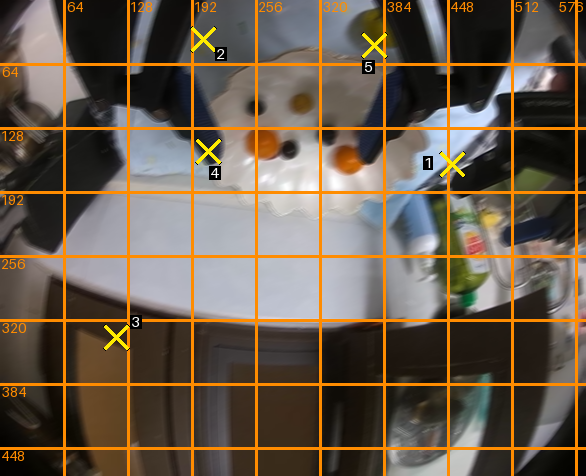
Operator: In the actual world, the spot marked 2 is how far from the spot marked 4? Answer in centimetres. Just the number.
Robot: 19.7
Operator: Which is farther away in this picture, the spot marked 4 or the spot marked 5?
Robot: spot marked 5
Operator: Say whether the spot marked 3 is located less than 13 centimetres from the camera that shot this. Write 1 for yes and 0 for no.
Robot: 0
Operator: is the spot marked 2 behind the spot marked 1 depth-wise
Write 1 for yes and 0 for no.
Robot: 0
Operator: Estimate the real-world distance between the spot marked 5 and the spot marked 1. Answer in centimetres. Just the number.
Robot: 26.2
